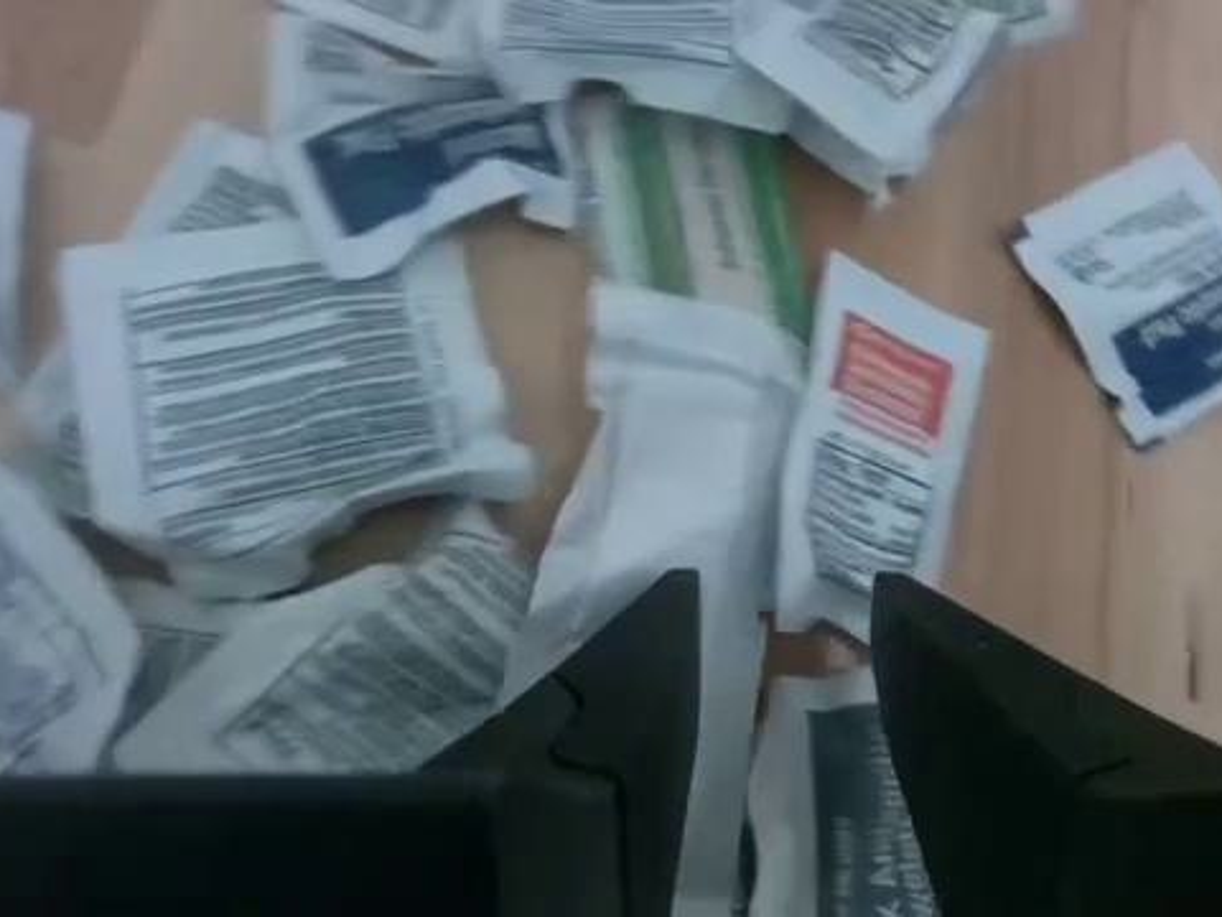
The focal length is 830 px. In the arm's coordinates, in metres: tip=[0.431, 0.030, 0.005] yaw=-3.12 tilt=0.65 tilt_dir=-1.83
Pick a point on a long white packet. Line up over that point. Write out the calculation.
Long white packet: pixel (668, 497)
Where the gripper would land: (774, 608)
Offset right in the image ≈ -0.016 m
Offset up in the image ≈ 0.014 m
Image right, in the arm's axes = (cos(yaw), sin(yaw)) = (cos(-3.12), sin(-3.12)) = (-1.000, -0.022)
Image up, in the arm's axes = (-sin(yaw), cos(yaw)) = (0.022, -1.000)
Move = offset right · image right + offset up · image up = -0.016 · (-1.000, -0.022) + 0.014 · (0.022, -1.000) = (0.016, -0.014) m
Goal = tip + move = (0.431, 0.030) + (0.016, -0.014) = (0.447, 0.016) m
Length of the move = √(0.016² + (-0.014)²) = 0.021 m
Already lined up (within 0.02 m)? 0.021 ≥ 0.02, so no
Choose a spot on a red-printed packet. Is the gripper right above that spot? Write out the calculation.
Red-printed packet: pixel (874, 472)
Where the gripper would land: (774, 608)
Offset right in the image ≈ 0.016 m
Offset up in the image ≈ 0.021 m
Image right, in the arm's axes = (cos(yaw), sin(yaw)) = (cos(-3.12), sin(-3.12)) = (-1.000, -0.022)
Image up, in the arm's axes = (-sin(yaw), cos(yaw)) = (0.022, -1.000)
Move = offset right · image right + offset up · image up = 0.016 · (-1.000, -0.022) + 0.021 · (0.022, -1.000) = (-0.016, -0.021) m
Goal = tip + move = (0.431, 0.030) + (-0.016, -0.021) = (0.415, 0.009) m
Length of the move = √((-0.016)² + (-0.021)²) = 0.026 m
Lined up (within 0.02 m)? 0.026 ≥ 0.02, so no
